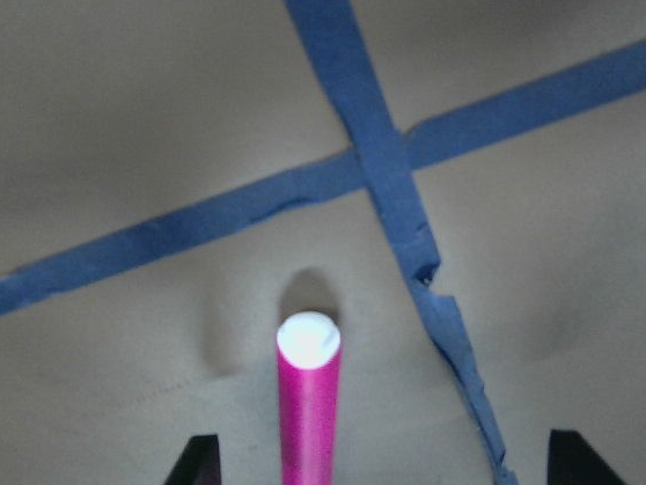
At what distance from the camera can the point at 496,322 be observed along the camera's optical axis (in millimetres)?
137

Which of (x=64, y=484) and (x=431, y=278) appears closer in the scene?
(x=431, y=278)

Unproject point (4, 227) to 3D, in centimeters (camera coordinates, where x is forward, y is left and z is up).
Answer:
(11.5, 6.7, 0.3)

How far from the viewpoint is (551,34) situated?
0.309 ft

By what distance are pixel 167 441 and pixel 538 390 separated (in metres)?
0.112

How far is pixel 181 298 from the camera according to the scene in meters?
0.129

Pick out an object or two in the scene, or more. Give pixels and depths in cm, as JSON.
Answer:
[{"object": "pink pen", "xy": [307, 419], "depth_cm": 13.8}]

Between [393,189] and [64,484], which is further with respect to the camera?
[64,484]

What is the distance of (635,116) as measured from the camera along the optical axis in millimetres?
104

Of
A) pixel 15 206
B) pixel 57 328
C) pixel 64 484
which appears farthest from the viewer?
pixel 64 484

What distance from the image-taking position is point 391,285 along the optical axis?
0.421ft

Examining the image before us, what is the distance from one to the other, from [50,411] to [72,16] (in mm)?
110

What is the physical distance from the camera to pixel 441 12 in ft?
0.300

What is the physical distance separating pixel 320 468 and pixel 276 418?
0.75 inches

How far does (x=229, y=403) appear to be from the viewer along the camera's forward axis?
0.153m

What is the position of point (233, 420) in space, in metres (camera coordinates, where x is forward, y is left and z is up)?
(0.158, 0.026, -0.052)

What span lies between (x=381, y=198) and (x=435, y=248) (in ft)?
0.063

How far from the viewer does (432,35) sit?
0.308 feet
